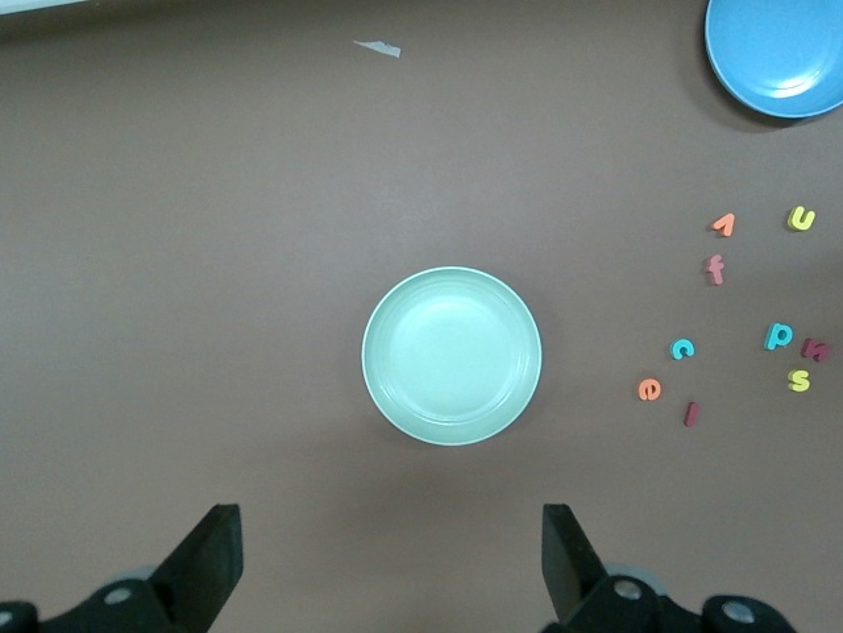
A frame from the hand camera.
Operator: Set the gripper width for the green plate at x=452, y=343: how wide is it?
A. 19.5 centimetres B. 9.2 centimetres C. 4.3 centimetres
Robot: A.
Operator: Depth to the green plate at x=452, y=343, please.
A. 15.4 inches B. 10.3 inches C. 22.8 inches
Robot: C.
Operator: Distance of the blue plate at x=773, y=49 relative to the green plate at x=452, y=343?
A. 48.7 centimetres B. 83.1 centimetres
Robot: A.
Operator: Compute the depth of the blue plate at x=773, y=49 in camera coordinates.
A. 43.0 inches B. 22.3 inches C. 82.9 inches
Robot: B.
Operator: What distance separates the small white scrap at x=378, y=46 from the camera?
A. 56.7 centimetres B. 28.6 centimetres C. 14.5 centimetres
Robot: A.
